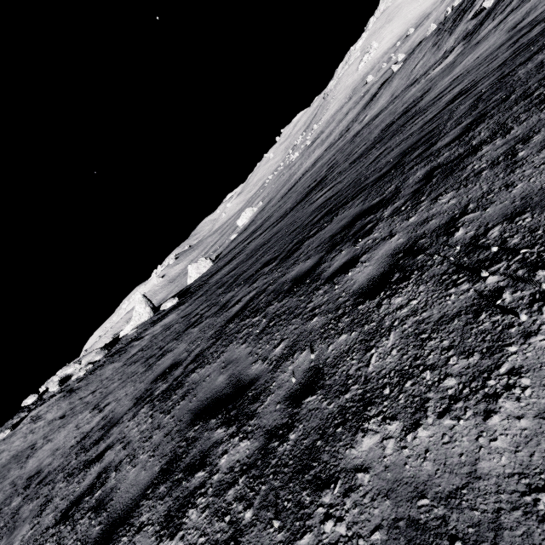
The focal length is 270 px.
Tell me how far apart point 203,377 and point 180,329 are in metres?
6.60

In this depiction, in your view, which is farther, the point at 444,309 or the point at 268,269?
the point at 268,269

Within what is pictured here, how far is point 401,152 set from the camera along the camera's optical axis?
793cm

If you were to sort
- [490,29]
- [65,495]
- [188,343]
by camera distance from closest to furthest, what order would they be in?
[65,495], [188,343], [490,29]

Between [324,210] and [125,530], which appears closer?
[125,530]

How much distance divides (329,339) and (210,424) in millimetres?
1733

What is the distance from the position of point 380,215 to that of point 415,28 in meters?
105

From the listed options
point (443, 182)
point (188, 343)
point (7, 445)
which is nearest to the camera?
point (443, 182)

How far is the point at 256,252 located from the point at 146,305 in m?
12.3

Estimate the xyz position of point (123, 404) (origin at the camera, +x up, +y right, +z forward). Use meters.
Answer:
(-3.55, -3.98, 7.30)

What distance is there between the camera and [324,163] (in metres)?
34.2

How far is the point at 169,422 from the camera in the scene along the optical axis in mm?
4074

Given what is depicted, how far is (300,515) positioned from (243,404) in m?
1.49

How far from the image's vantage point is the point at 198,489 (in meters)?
2.41

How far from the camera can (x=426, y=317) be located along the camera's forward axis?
6.88 feet

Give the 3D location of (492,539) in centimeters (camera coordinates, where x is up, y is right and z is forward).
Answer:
(-98, 81, 100)

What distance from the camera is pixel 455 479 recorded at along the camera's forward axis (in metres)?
1.22

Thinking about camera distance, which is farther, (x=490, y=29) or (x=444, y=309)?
(x=490, y=29)

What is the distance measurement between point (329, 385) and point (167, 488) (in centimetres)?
207

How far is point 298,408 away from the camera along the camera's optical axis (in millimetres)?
2312

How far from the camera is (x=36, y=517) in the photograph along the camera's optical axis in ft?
17.2

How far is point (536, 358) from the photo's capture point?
136cm

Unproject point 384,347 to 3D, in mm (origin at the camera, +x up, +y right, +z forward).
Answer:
(-596, 885, 2154)
